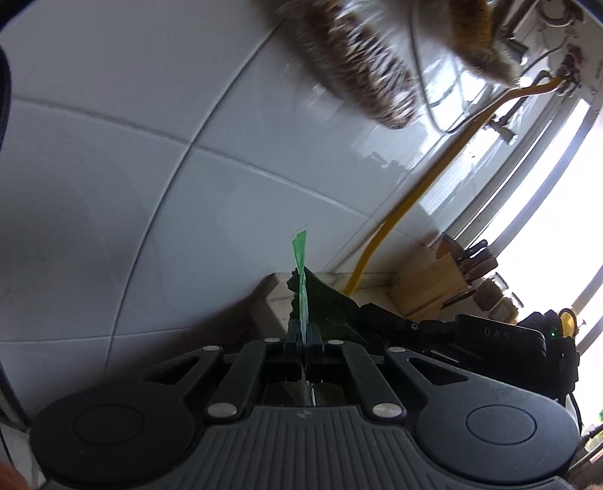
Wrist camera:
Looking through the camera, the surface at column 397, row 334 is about 17 cm away.
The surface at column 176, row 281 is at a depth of 28 cm.
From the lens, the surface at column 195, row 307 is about 33 cm away.
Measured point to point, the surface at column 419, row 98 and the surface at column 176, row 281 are 30 cm apart.
